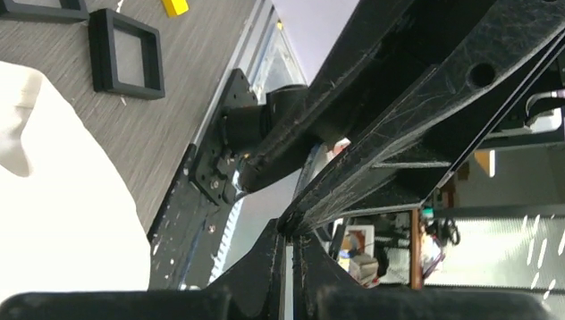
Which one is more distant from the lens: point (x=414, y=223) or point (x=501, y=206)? point (x=501, y=206)
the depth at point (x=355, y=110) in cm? 16.4
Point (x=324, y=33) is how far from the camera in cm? 74.1
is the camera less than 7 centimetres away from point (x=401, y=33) No.
